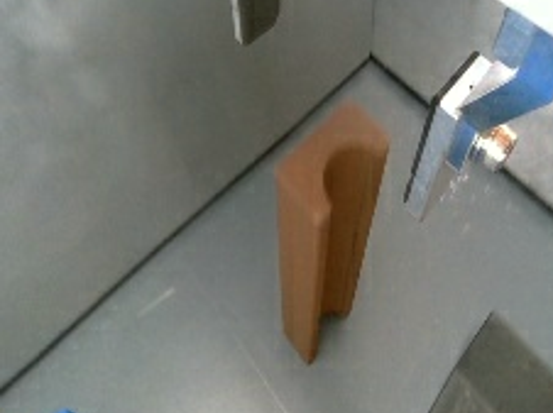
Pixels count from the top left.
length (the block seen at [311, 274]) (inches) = 5.9
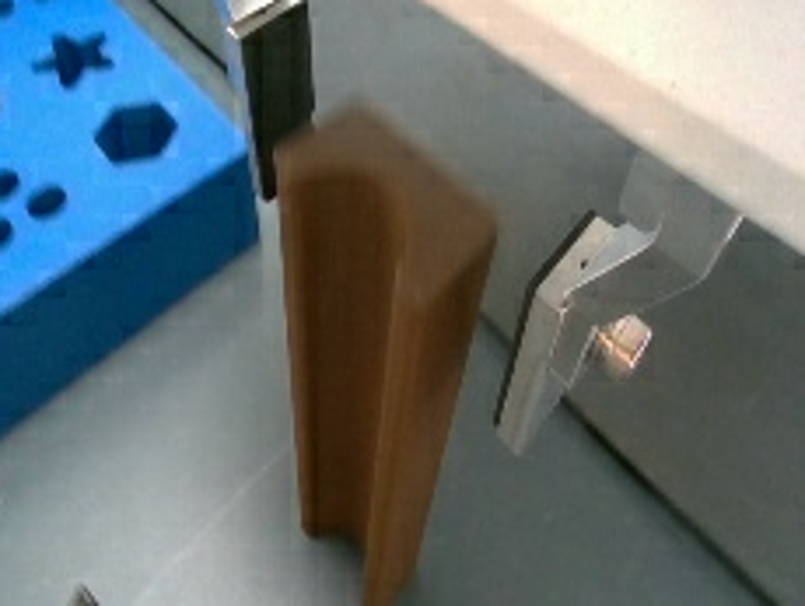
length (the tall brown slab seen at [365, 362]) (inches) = 5.6
